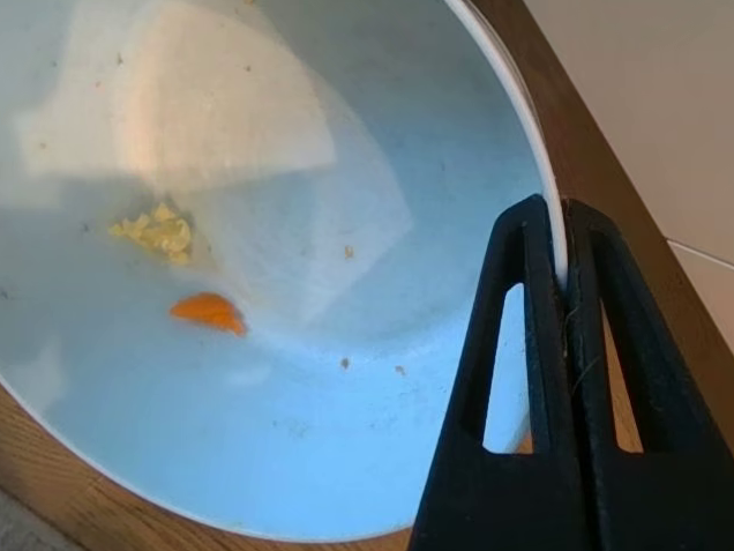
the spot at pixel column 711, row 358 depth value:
712 mm
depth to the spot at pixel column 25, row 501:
573 mm
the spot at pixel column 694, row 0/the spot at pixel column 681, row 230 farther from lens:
the spot at pixel column 681, row 230
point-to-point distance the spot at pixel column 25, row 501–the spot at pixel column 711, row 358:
603 mm
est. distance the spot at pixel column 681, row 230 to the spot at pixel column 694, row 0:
225 mm
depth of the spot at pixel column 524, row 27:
575 mm
